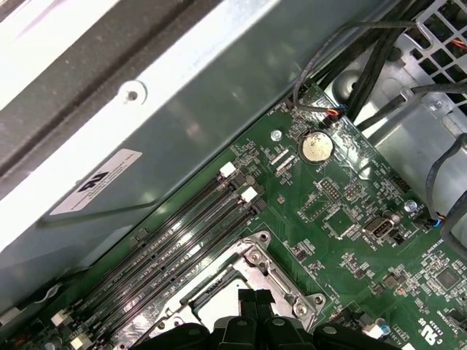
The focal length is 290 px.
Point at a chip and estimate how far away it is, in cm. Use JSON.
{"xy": [446, 278], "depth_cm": 18.9}
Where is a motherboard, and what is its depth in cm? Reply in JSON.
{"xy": [299, 205], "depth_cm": 19.5}
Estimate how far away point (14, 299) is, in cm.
15.3
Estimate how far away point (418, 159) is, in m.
0.20
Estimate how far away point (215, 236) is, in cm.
19.6
